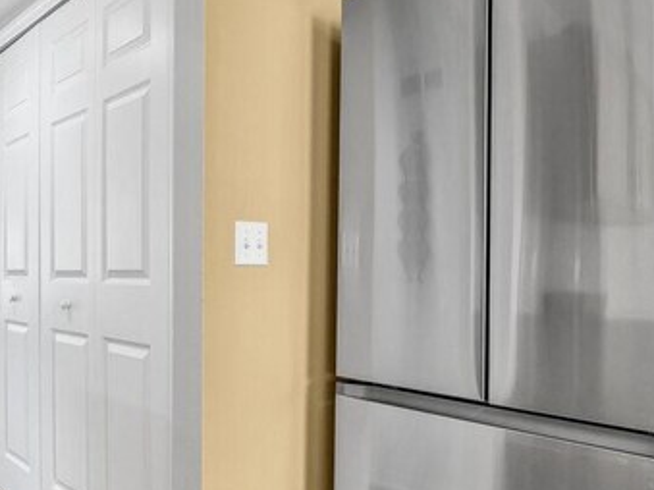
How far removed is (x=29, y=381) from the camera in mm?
2327

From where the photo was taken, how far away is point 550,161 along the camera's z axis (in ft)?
4.29

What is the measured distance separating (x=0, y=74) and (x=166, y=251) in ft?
5.13

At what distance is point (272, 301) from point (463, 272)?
50cm

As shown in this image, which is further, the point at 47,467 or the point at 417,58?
the point at 47,467

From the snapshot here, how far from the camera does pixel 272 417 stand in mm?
1605

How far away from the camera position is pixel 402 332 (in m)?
1.50

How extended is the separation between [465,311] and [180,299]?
676 millimetres

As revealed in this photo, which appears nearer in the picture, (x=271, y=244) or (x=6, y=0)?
(x=271, y=244)

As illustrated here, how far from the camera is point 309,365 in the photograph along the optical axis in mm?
1706

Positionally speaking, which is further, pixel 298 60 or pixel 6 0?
pixel 6 0

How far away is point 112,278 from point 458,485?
1.20 metres

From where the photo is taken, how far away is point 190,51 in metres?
1.50

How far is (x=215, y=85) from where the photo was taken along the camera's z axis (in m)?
1.49

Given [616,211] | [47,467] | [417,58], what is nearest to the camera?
[616,211]

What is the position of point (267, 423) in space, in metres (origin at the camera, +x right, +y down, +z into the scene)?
(-0.16, 0.47, 1.59)

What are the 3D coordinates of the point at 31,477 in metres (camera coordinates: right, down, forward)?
(-1.20, 0.95, 2.30)

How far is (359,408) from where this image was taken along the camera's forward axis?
158cm

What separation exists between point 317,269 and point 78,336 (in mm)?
955

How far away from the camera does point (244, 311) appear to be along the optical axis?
1.54 metres

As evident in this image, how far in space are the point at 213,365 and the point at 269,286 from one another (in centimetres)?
26

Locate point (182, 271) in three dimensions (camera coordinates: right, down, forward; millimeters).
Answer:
(-365, 66, 1497)

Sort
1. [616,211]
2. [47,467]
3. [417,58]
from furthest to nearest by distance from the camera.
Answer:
1. [47,467]
2. [417,58]
3. [616,211]
